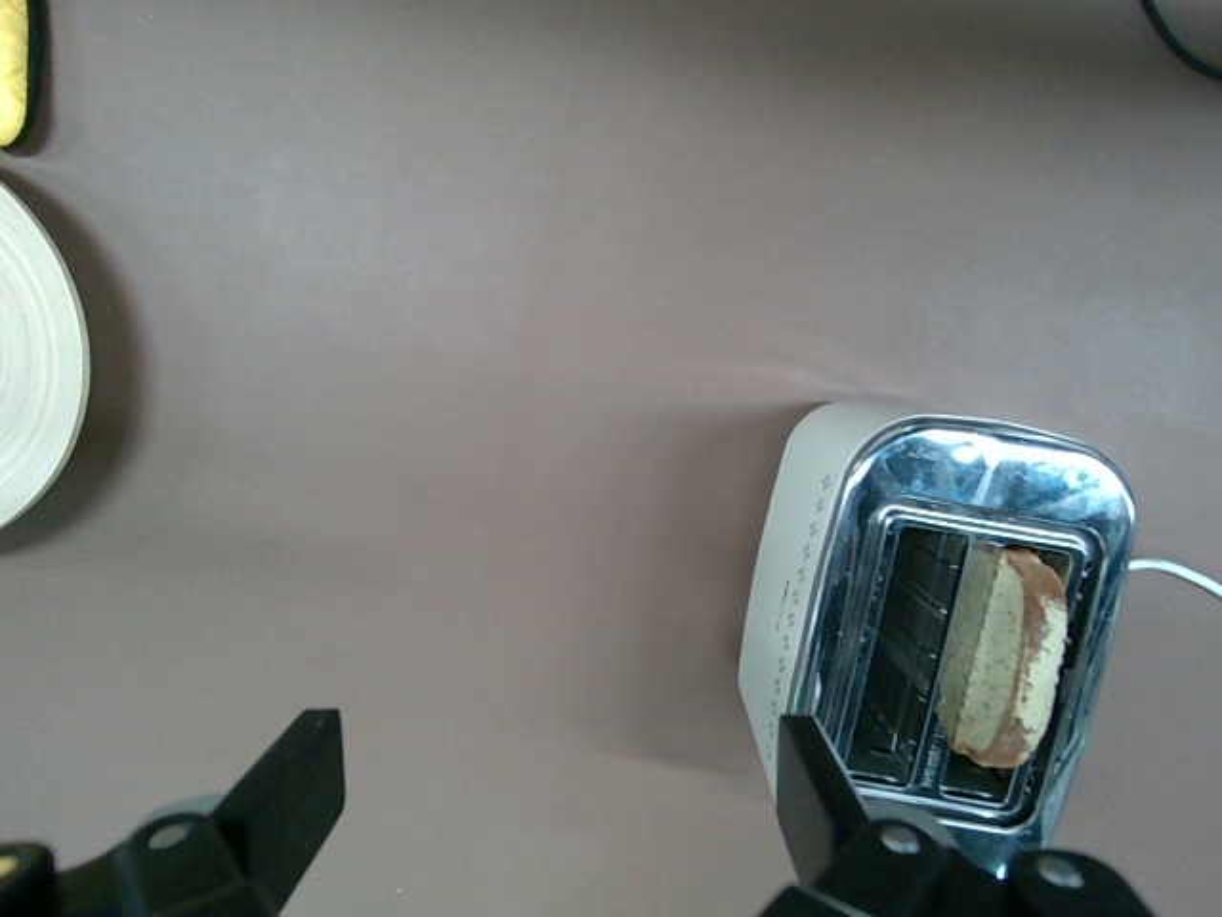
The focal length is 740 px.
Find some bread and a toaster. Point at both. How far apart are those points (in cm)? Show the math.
Bread: at (1003, 654), depth ≈ 34.1 cm
Toaster: at (888, 491), depth ≈ 36.3 cm
Gap across the image ≈ 8.7 cm
Depth gap = 36.3 − 34.1 = 2.2 cm
Distance = √(gap across the image² + depth gap²) = √(8.7² + 2.2²) = 9.0 cm
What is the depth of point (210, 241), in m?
0.535
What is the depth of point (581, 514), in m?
0.552
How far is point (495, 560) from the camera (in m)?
0.558
